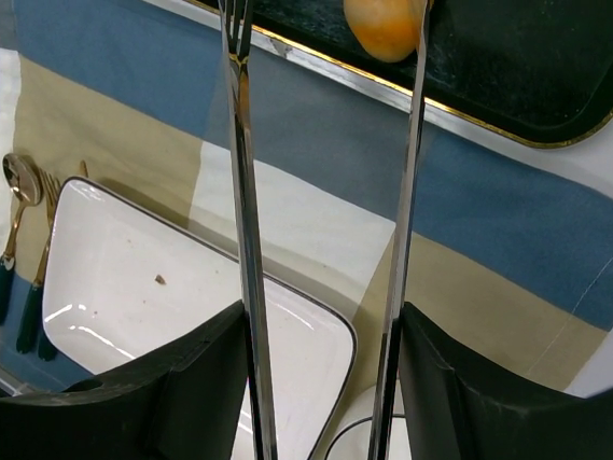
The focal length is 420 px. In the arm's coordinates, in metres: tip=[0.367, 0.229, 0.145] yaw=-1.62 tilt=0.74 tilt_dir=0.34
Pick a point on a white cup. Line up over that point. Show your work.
White cup: at (346, 457)
Going straight down, the gripper lands at: (395, 251)
Offset right in the image: about -0.024 m
Offset up in the image: about -0.131 m
Image right, in the arm's axes = (cos(yaw), sin(yaw)) = (cos(-1.62), sin(-1.62)) = (-0.049, -0.999)
Image up, in the arm's axes = (-sin(yaw), cos(yaw)) = (0.999, -0.049)
Move = offset right * image right + offset up * image up = -0.024 * (-0.049, -0.999) + (-0.131) * (0.999, -0.049) = (-0.130, 0.030) m
New position = tip + move = (0.367, 0.229) + (-0.130, 0.030) = (0.237, 0.259) m
Length of the move = sqrt((-0.130)^2 + 0.030^2) = 0.133 m
Lined up to begin with (within 0.02 m)? 0.133 >= 0.02, so no
